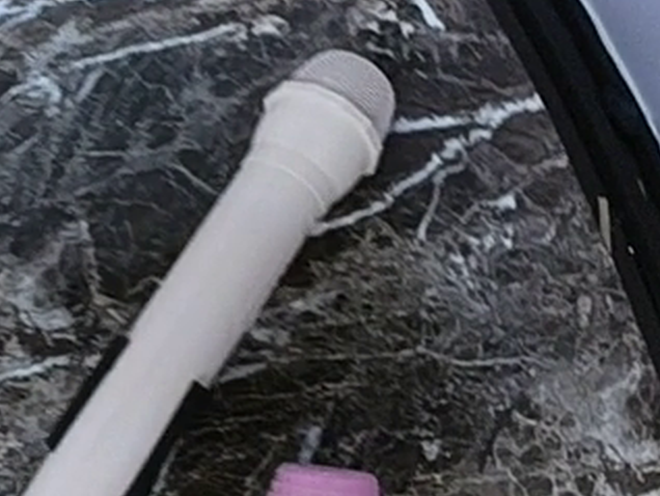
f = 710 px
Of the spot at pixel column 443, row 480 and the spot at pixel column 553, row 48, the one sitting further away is the spot at pixel column 553, row 48.
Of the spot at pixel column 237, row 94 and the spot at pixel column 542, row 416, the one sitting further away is the spot at pixel column 237, row 94.
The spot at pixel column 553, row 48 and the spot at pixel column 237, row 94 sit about 15.7 centimeters from each other.
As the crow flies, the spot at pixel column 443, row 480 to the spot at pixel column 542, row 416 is 4.7 centimeters.
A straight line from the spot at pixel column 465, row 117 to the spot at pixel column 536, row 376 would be 11.5 centimeters long.
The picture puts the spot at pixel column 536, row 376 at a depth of 27.3 centimeters.
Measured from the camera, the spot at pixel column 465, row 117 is 30.7 centimeters away.
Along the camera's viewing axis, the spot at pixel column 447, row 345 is 27.8 centimeters out.
